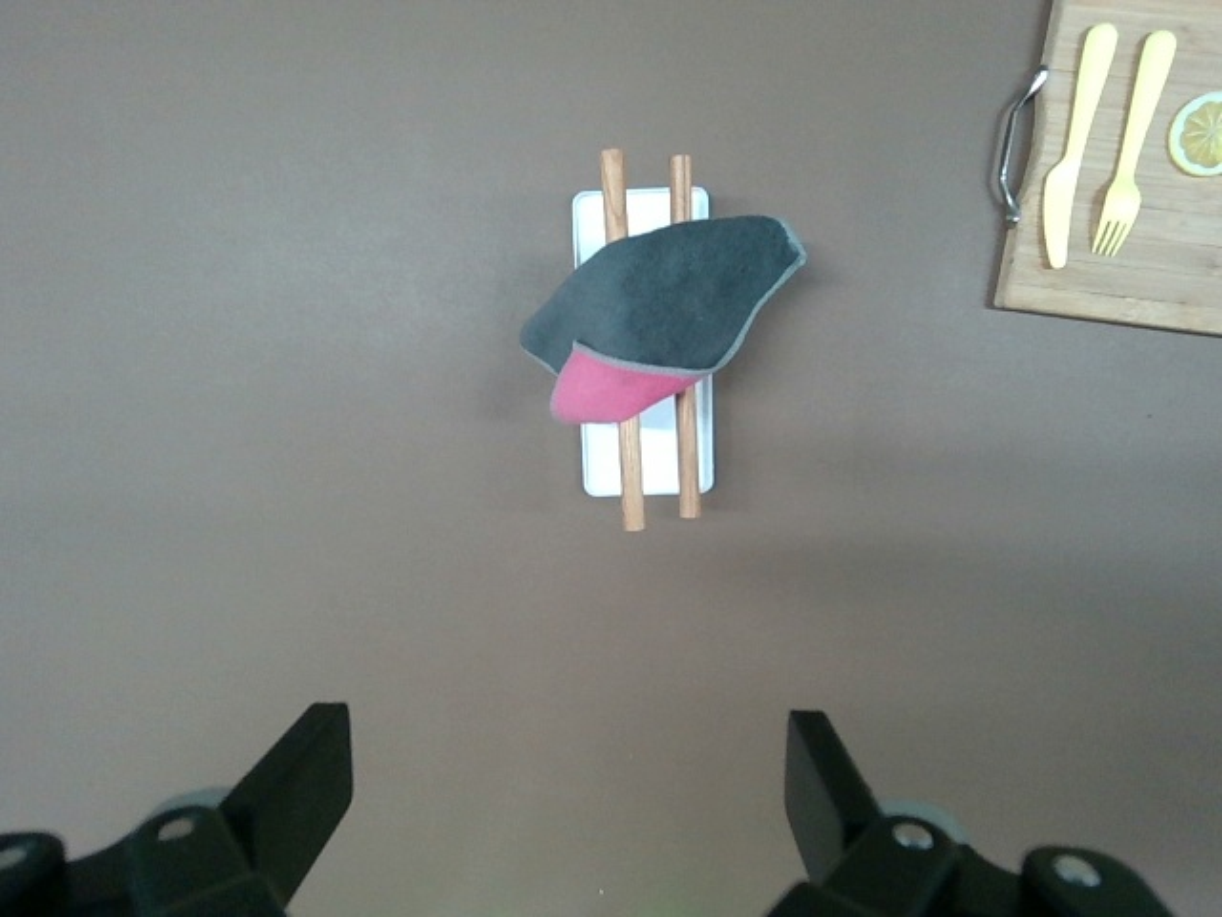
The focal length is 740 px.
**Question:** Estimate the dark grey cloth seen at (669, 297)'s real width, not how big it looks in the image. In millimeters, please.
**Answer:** Close to 87 mm.

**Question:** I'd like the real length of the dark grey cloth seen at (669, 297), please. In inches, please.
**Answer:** My estimate is 6.4 in.

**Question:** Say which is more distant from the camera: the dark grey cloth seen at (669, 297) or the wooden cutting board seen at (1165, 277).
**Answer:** I'd go with the wooden cutting board.

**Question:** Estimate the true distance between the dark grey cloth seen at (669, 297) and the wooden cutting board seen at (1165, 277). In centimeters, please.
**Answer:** 40.3 cm or so.

